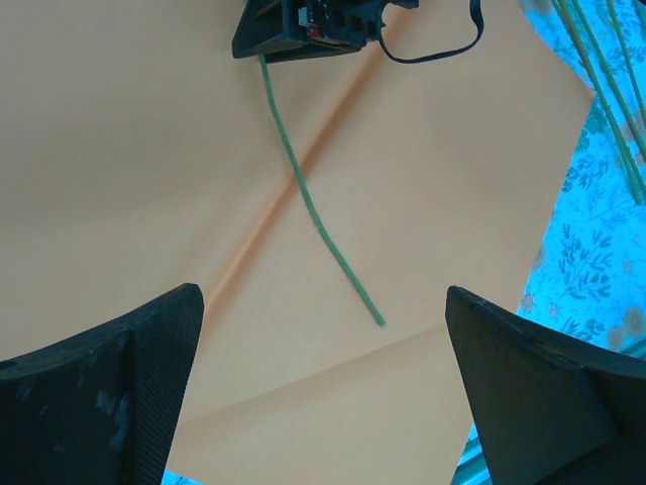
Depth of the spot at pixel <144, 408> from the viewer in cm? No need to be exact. Measured from the camera, the spot at pixel <144, 408> is 10 cm away.
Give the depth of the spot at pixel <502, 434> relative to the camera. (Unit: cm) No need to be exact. The spot at pixel <502, 434> is at a depth of 10 cm.
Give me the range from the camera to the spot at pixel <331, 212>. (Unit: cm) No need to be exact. From the viewpoint of this photo, the spot at pixel <331, 212> is 35 cm away.
